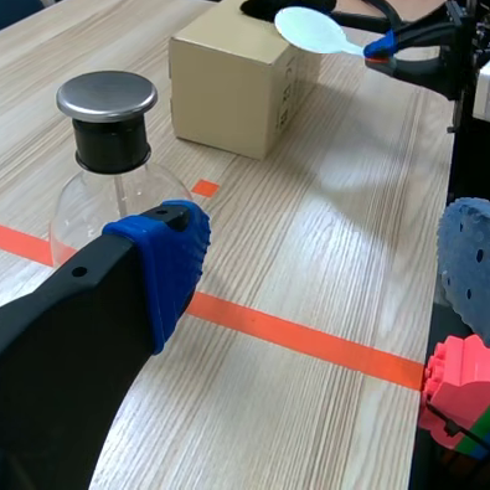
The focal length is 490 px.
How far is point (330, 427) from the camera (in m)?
0.283
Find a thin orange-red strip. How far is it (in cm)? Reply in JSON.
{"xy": [369, 360], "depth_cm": 31.7}
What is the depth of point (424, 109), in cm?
56.8
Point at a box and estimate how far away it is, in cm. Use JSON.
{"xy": [241, 81], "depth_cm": 42.2}
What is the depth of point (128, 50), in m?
0.628
